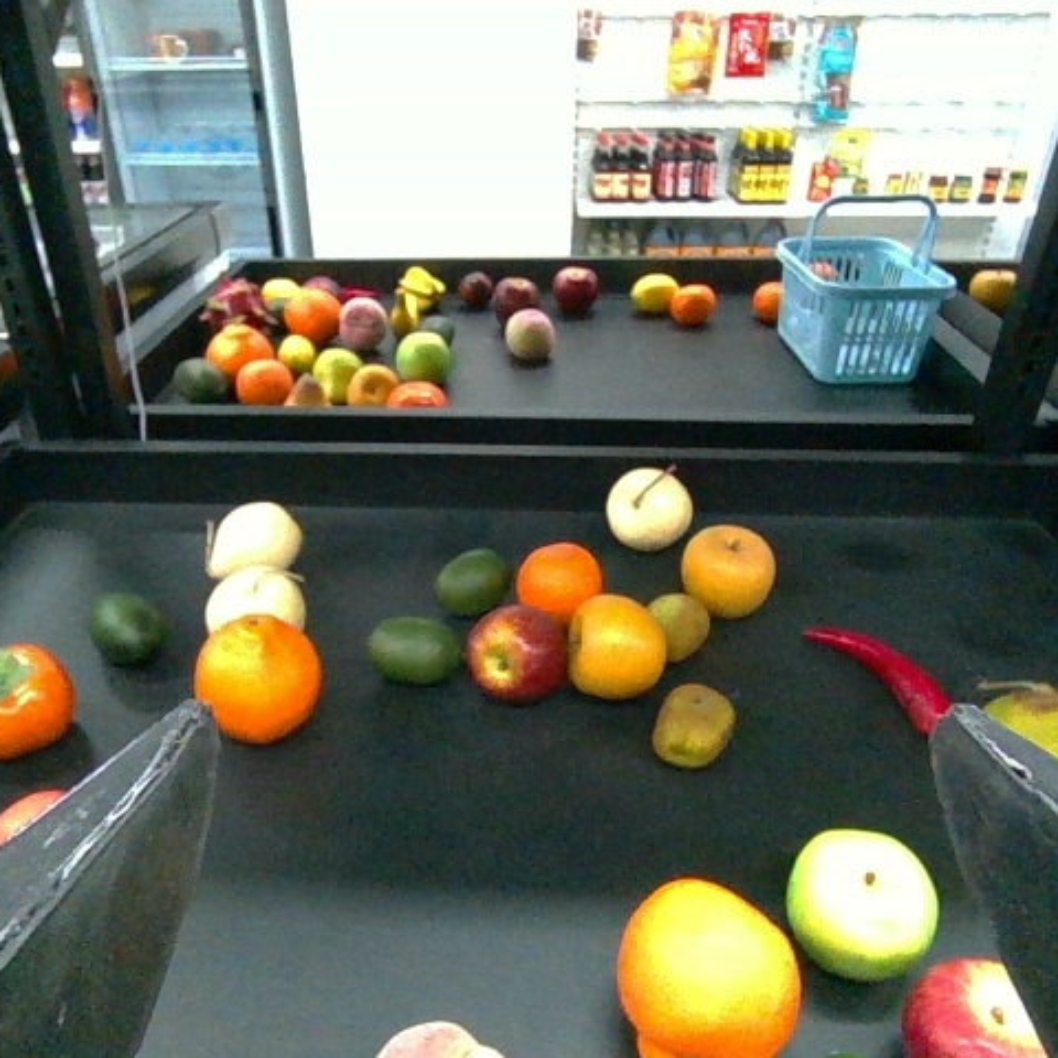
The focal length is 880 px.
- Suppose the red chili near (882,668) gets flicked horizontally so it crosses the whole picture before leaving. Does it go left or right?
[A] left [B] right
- A
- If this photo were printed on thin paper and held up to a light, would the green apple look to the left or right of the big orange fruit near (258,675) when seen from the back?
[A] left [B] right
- A
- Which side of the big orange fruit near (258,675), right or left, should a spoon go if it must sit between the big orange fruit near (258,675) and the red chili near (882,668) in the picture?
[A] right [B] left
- A
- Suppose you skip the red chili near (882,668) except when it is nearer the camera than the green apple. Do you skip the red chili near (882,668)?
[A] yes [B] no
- A
